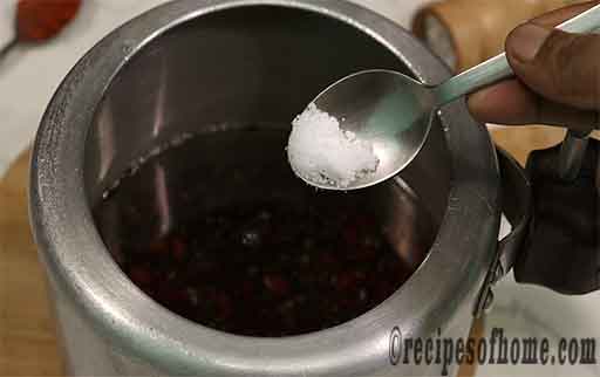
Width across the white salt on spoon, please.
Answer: 21 millimetres
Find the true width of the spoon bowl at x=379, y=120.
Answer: 35 millimetres
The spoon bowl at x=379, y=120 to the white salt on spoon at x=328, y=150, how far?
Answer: 20 millimetres
